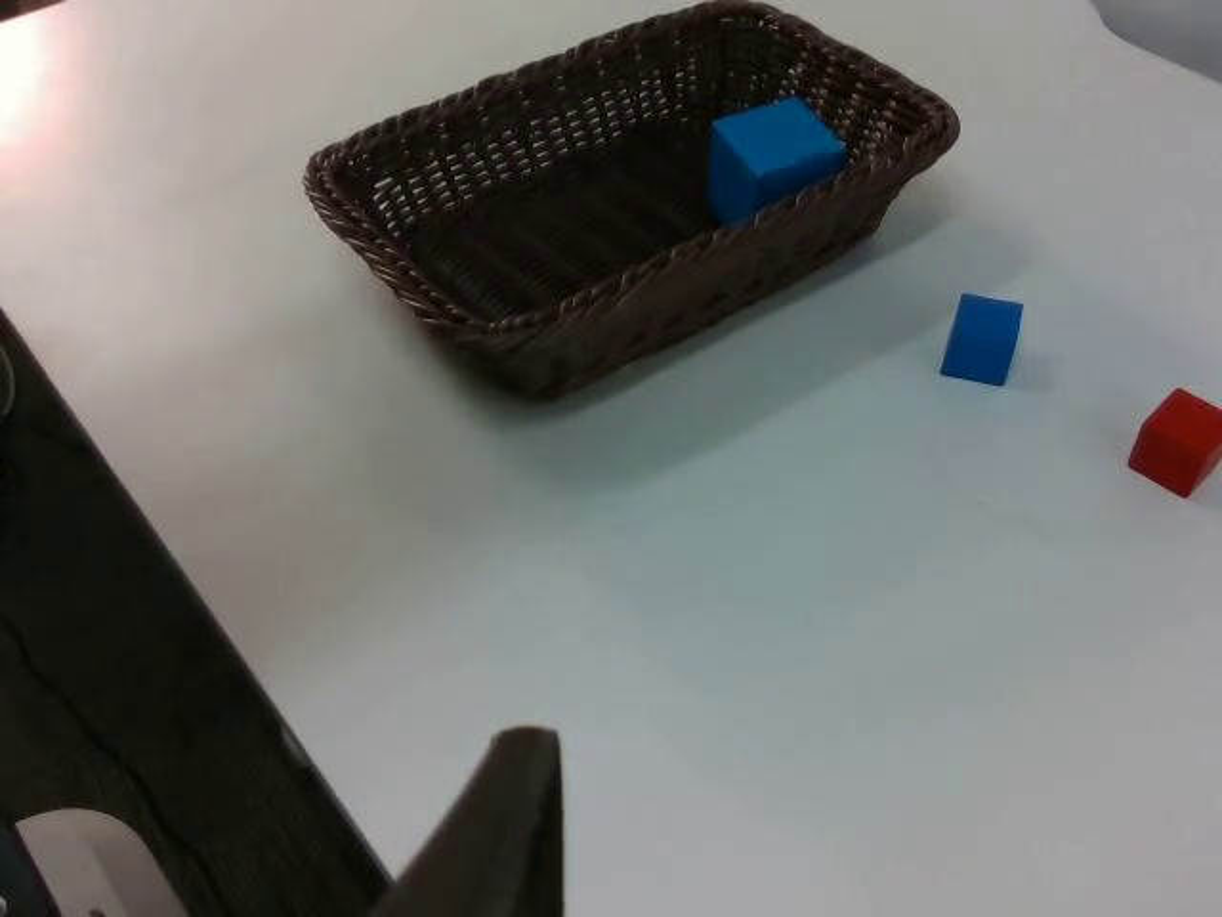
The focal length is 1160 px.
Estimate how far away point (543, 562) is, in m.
0.49
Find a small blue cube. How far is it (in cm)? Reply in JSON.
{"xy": [770, 151], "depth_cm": 57.0}
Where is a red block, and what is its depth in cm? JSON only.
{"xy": [1177, 449], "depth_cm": 49.2}
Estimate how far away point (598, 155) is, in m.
0.67
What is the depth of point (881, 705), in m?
0.44
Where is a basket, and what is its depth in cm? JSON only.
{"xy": [527, 209], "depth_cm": 64.6}
